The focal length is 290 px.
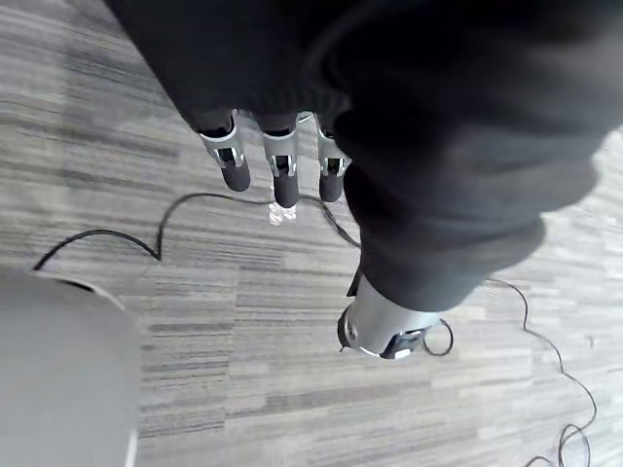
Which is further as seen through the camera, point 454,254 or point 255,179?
point 255,179

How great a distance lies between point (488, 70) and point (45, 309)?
0.270 meters

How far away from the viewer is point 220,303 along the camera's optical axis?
0.620 m

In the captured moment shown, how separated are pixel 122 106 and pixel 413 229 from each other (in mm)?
692

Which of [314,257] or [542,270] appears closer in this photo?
[314,257]

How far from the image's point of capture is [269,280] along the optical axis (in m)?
0.665

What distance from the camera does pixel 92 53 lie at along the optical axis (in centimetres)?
55.8

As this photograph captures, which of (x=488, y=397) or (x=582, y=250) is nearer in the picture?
(x=488, y=397)

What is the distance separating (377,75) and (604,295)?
1.690 metres

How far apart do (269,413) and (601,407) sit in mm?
1384

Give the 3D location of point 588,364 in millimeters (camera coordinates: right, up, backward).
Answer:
(1057, -462, -1154)

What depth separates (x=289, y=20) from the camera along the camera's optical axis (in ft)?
0.169

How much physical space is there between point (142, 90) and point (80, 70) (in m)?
0.105

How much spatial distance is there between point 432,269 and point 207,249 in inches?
23.44

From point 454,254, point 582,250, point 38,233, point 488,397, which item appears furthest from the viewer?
point 582,250

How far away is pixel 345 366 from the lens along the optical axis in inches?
28.44

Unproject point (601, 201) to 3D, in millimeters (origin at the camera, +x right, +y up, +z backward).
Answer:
(1224, 193, -1273)

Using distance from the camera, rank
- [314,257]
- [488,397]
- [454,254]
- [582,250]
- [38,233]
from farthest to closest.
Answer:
[582,250], [488,397], [314,257], [38,233], [454,254]

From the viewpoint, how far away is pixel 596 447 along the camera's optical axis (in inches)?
45.38

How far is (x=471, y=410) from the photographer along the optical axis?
2.895ft

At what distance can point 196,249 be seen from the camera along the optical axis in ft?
1.994

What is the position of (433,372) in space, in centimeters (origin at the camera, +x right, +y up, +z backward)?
(32.3, -35.6, -83.5)

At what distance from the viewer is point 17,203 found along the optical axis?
1.630 feet
